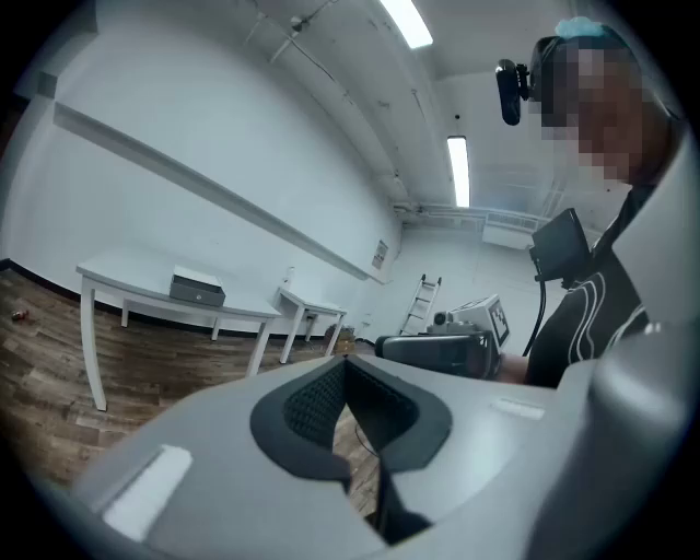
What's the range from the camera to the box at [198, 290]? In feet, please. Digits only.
1.8
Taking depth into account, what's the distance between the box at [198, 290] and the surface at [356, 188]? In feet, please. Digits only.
8.1
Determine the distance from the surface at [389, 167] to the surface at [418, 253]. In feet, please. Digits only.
6.5
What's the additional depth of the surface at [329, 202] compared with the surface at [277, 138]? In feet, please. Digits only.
2.4
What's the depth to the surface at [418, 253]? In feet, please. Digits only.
11.8
